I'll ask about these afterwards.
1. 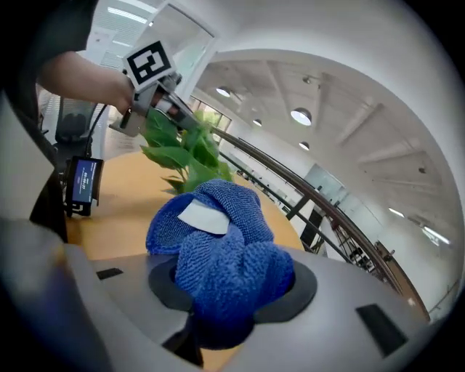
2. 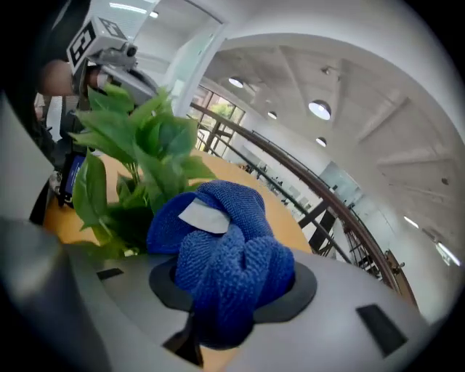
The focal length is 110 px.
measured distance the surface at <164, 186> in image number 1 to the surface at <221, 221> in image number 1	37.0cm
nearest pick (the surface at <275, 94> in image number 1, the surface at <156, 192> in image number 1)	the surface at <156, 192> in image number 1
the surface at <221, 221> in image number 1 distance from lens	8.2cm
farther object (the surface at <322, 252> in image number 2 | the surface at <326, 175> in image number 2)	the surface at <326, 175> in image number 2
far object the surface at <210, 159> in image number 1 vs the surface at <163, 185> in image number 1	the surface at <163, 185> in image number 1
